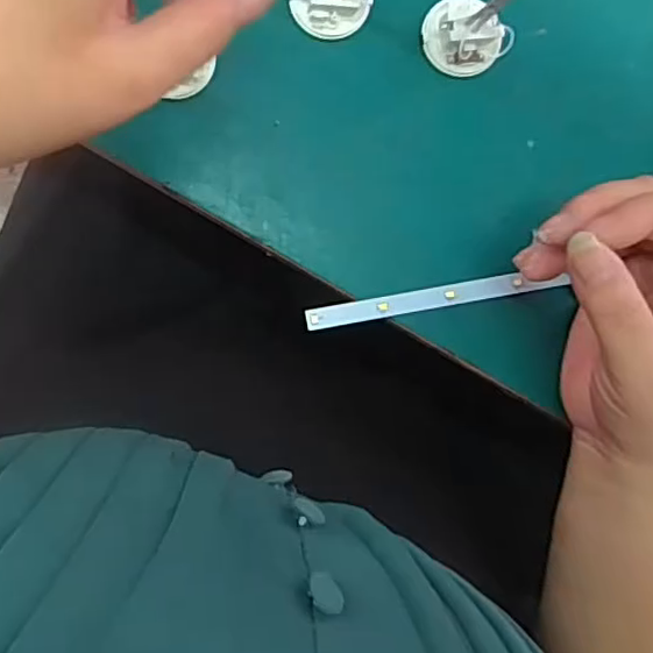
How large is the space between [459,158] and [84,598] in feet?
0.849

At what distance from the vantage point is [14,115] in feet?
0.533

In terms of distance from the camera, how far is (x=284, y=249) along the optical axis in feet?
1.093

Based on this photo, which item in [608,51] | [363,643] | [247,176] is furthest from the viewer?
[608,51]

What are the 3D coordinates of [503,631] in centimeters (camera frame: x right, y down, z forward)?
(5.3, 9.7, 25.5)

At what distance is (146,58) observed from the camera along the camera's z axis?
17.8 cm

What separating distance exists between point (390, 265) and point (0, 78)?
0.718ft

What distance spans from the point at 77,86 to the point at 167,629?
0.464 feet

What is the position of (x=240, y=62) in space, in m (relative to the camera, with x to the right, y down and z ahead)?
(-0.044, -0.129, 0.320)

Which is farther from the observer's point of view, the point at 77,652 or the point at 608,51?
the point at 608,51

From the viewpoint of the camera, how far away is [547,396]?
0.366 m

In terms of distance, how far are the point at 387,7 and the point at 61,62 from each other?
0.217m

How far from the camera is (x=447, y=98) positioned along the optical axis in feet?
1.123

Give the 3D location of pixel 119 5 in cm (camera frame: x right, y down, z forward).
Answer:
(-5.9, -9.1, 17.9)

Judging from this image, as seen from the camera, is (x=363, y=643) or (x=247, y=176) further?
(x=247, y=176)

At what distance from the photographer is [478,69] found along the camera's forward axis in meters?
0.344

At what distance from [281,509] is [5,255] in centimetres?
31.9

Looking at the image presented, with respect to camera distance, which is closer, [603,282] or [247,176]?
[603,282]

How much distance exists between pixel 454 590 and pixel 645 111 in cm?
25.3

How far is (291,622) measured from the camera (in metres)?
0.205

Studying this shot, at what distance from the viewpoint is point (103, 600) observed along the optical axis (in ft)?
0.583

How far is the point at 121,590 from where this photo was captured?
0.182 metres

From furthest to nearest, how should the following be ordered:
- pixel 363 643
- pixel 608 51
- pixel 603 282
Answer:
pixel 608 51 → pixel 603 282 → pixel 363 643
